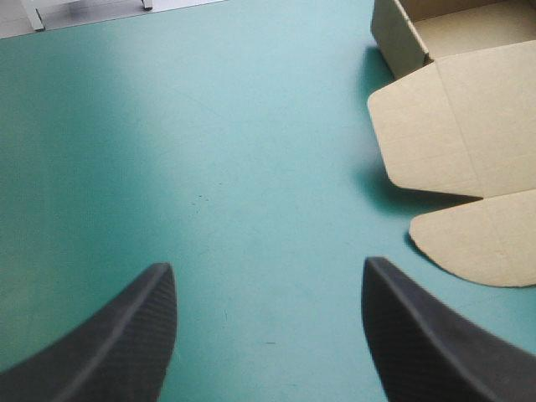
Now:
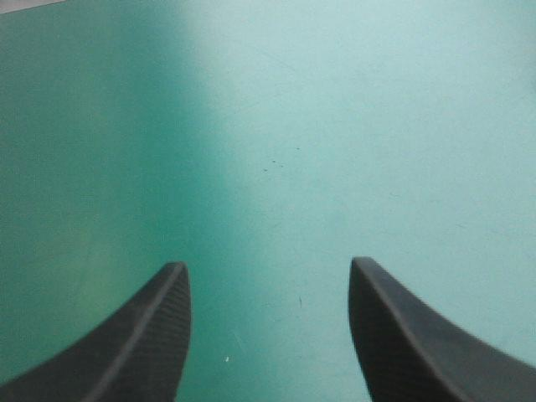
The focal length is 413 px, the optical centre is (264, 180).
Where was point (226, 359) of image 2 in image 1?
hidden
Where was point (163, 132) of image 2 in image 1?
[98, 172]
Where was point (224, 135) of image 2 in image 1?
[155, 173]
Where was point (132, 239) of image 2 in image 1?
[75, 272]
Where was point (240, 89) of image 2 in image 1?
[168, 129]
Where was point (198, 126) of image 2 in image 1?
[131, 165]
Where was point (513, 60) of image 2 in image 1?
hidden
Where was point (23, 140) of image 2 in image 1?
out of view
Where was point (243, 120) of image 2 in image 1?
[171, 158]
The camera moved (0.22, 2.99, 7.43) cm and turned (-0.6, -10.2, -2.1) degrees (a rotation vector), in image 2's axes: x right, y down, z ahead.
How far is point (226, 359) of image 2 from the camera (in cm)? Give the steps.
Match in image 1: hidden, so can't triangulate
Depth by eye ~ 29.4 cm
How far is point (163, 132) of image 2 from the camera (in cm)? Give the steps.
Match in image 1: (98, 172)
Lens distortion: small
Corrected for the turn = (98, 172) rotated by (0.6, 10.2, 2.1) degrees = (179, 164)
Shift in y = 164 - 132 = 32 px
Pixels from centre = 164 - 180 = -16 px
Depth = (focal length * move down - pixels from centre * move ahead) / shift = (413 * 2.99 - (-16) * 7.43) / 32 = (1234.87 - (-118.88)) / 32 = 1353.75 / 32 = 42.3 cm
